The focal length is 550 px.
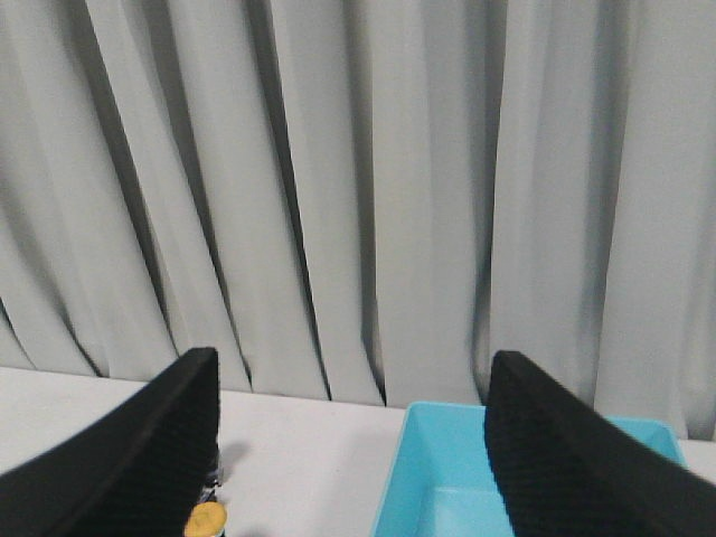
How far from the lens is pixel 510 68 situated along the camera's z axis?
0.497 metres

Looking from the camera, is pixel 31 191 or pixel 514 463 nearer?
pixel 514 463

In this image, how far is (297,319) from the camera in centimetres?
69.0

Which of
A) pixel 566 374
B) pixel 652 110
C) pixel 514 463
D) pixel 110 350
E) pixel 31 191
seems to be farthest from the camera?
pixel 110 350

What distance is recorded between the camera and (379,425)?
26.94 inches

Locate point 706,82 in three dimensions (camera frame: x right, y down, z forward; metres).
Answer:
(0.290, -0.142, 0.457)

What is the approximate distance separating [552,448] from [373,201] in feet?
1.784

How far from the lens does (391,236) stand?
23.28 inches

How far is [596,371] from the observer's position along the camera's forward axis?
61.4cm

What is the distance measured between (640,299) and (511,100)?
23.4cm

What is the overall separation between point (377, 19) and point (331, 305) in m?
0.317

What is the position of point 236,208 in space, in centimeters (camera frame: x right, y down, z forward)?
(-13.7, -5.4, 64.0)

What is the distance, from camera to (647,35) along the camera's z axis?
0.467 metres

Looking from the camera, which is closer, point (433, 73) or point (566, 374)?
point (433, 73)

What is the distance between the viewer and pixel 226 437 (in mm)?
689

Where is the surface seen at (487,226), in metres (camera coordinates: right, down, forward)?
(0.142, -0.031, 0.590)

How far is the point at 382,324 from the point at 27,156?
0.504 meters

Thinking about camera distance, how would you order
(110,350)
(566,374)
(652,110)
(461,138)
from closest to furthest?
(652,110) < (461,138) < (566,374) < (110,350)

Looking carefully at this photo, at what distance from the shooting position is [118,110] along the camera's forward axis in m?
0.662

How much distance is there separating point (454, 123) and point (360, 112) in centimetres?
10.0

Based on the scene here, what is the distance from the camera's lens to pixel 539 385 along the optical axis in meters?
0.097

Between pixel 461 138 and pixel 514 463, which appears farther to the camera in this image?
pixel 461 138

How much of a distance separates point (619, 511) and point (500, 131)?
0.496 metres
